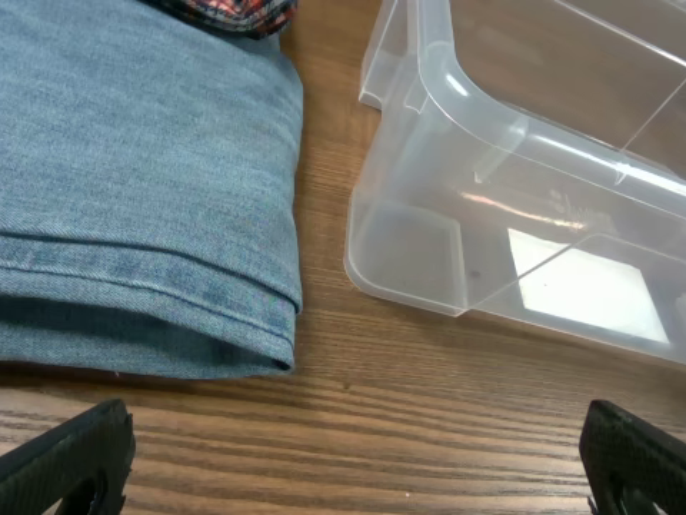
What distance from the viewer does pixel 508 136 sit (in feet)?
0.495

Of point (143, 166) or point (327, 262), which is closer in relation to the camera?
point (143, 166)

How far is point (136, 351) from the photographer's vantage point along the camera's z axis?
185 millimetres

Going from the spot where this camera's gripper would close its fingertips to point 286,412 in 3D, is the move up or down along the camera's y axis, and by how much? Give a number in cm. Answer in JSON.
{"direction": "down", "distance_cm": 3.5}

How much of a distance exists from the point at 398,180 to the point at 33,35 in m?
0.178

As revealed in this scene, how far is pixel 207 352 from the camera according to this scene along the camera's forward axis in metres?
0.193

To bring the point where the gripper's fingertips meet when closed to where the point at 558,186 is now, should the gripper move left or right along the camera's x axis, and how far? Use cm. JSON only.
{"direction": "right", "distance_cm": 8.0}

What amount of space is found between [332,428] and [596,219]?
147 mm

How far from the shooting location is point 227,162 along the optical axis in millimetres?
217

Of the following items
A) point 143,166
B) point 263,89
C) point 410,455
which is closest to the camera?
point 143,166

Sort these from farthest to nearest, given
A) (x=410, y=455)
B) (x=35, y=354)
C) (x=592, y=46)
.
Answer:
(x=592, y=46), (x=410, y=455), (x=35, y=354)

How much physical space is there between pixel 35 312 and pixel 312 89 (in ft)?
0.783

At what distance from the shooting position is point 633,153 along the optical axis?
45.6 centimetres

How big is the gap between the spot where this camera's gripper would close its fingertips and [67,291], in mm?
115

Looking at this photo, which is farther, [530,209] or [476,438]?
[476,438]

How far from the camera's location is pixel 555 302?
0.849 ft

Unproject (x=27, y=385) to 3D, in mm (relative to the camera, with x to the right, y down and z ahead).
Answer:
(-120, 49, 181)

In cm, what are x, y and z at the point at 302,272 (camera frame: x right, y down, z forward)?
(-2.2, 0.8, 25.1)

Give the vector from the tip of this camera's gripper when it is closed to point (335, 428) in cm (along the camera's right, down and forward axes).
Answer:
(-0.6, 4.4, 11.6)

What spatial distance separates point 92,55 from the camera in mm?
219

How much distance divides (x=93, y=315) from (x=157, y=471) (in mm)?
65

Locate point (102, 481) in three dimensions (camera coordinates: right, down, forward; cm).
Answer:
(-4.4, 4.1, 8.6)

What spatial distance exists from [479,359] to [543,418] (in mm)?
48

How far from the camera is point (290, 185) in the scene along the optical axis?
23.5 cm

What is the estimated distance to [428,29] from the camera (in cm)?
16.5

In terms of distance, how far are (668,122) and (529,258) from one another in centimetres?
31.9
